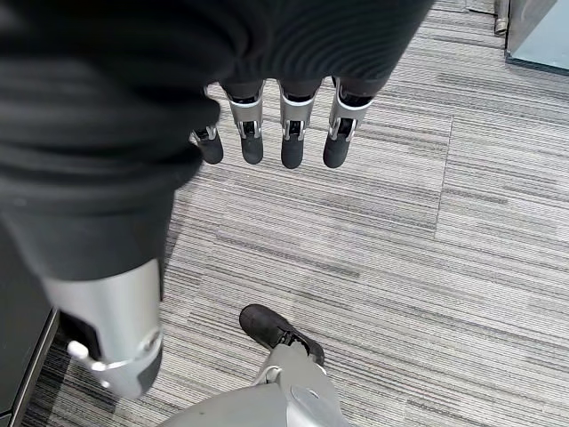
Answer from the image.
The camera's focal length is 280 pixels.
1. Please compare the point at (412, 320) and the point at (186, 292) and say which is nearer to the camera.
the point at (412, 320)
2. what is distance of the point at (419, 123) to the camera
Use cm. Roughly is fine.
about 63 centimeters
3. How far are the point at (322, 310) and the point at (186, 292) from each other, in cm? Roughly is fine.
about 29 centimeters
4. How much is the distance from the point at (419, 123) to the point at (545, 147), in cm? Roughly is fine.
about 25 centimeters
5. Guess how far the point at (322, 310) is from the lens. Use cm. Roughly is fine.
about 56 centimeters
